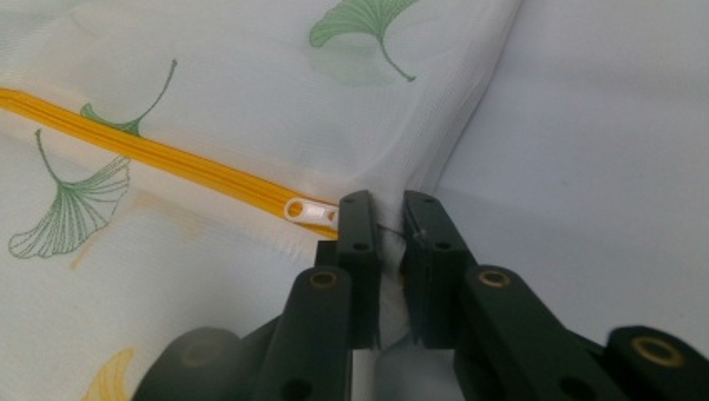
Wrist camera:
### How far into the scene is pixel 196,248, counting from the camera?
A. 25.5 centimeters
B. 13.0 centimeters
B.

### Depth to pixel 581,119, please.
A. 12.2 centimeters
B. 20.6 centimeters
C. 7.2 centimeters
A.

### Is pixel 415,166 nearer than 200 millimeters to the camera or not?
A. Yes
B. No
A.

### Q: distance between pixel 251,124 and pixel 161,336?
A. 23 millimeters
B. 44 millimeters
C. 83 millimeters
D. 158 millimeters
C.

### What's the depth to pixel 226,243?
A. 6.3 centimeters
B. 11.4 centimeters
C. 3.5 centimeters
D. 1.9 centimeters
B.

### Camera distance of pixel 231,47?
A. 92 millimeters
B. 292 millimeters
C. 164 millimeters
C.

